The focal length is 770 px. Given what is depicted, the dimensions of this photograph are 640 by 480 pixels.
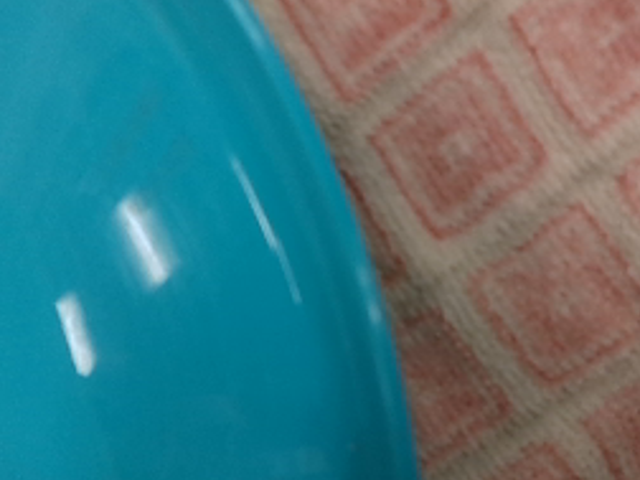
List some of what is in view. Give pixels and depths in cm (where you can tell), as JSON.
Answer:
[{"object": "plate", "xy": [107, 237]}, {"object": "cloth", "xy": [565, 186], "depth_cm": 9.2}]

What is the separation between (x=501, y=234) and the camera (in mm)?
96

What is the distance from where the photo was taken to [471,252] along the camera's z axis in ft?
0.319

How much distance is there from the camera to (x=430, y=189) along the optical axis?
0.098 m

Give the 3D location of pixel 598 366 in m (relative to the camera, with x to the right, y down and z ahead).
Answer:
(0.034, 0.015, 0.093)

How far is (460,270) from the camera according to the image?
98mm

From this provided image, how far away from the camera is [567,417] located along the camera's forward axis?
0.312ft

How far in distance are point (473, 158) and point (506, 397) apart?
0.030m

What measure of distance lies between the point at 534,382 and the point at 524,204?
22 millimetres

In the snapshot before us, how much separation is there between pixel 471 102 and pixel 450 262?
0.79 inches

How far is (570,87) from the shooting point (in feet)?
0.299

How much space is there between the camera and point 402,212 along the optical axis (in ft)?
0.327

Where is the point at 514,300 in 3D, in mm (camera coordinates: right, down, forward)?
(24, 8, 96)

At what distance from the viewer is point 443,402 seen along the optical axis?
10.0 centimetres

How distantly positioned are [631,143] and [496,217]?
0.058ft
